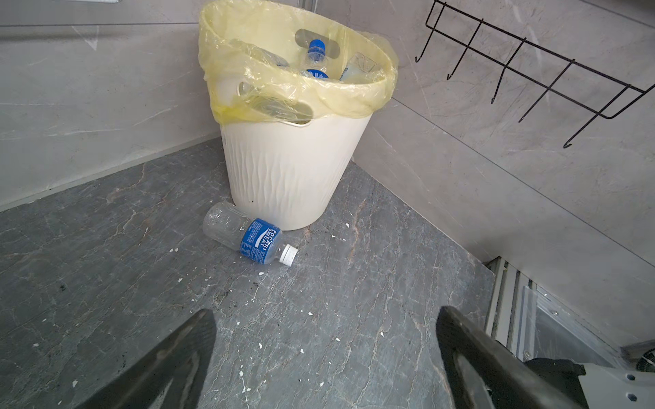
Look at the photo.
From the wrist camera view, how far is the cream ribbed bin at (283, 169) from the fingertips? -> 260 mm.
sideways offset the blue label at (248, 237) vs gripper -> Left: 124 mm.
In this picture, how far from the camera is the blue label at (248, 237)? -> 370 mm.
